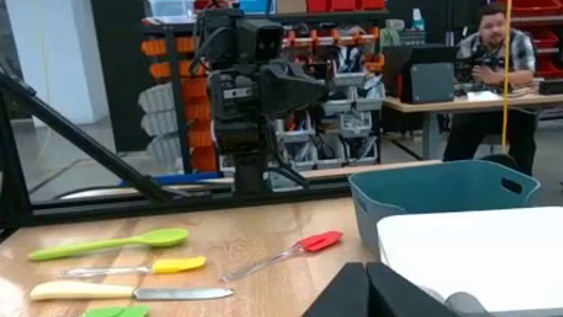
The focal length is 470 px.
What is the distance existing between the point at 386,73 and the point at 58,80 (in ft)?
12.097

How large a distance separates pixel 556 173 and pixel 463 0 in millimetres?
2202

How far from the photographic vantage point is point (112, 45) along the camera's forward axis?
4407 mm

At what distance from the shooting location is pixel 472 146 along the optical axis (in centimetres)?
260.3

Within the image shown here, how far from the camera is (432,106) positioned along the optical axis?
221.5cm

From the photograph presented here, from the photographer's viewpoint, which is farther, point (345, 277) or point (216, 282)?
point (216, 282)

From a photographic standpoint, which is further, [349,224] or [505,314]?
[349,224]

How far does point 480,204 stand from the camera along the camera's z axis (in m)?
0.612

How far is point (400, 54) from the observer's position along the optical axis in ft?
7.339

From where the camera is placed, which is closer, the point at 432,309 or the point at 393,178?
the point at 432,309

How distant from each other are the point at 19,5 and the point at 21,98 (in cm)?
472.1

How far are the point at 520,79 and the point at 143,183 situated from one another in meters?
2.321

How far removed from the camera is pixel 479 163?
24.37 inches

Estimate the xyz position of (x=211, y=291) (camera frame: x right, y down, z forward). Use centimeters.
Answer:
(-7.4, 14.3, 50.1)

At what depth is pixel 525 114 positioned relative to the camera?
2505mm

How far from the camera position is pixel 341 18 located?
7.211 ft

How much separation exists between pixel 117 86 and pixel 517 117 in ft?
11.094

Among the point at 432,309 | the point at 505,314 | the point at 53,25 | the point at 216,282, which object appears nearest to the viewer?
the point at 432,309

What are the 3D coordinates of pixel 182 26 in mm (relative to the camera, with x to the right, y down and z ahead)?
(-519, -696, 2607)

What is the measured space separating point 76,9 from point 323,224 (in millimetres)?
4763

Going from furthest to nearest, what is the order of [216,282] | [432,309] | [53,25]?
[53,25] > [216,282] > [432,309]

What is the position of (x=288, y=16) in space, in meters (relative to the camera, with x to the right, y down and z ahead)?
(0.039, -0.635, 2.175)

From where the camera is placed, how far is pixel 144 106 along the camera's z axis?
9.197 ft
